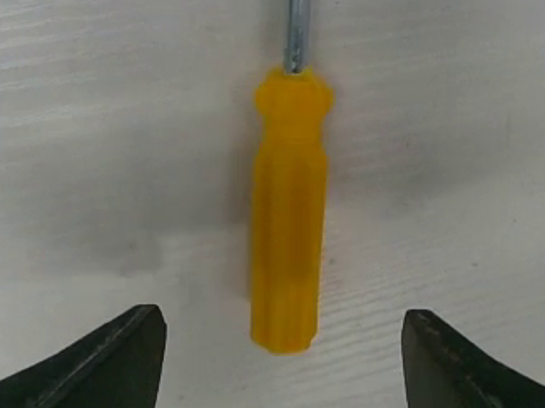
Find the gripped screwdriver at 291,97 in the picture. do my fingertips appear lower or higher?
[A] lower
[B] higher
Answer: A
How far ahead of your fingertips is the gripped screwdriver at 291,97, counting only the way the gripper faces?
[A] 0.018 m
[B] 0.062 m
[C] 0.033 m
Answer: C
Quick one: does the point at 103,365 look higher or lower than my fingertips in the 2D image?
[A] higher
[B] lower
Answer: B
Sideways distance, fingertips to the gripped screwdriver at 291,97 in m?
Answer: Right 0.002 m.
